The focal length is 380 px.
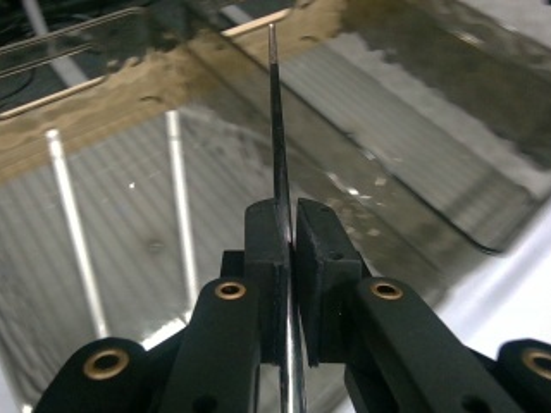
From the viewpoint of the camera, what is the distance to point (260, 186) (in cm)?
26.0

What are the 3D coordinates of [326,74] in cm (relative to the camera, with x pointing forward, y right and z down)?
(35.4, 4.7, -12.4)

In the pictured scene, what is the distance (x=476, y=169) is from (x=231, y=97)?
0.20m

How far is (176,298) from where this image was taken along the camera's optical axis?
0.22 m

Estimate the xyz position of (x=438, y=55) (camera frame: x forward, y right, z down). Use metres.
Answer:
(0.329, 0.139, -0.130)

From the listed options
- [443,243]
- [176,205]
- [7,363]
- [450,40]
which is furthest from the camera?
[450,40]

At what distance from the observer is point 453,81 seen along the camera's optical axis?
33.0cm

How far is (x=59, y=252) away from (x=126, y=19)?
0.16 metres

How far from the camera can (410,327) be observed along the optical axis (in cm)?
6.3

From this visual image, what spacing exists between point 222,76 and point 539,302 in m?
0.26

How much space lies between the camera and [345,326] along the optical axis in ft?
0.26

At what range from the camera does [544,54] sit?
278 millimetres

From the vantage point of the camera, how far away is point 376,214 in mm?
214

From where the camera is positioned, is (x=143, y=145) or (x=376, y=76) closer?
(x=143, y=145)

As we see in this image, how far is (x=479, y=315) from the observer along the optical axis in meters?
0.24

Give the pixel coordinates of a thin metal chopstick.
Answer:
(278, 147)

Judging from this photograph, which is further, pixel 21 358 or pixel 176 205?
pixel 176 205

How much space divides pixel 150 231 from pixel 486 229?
0.768 ft
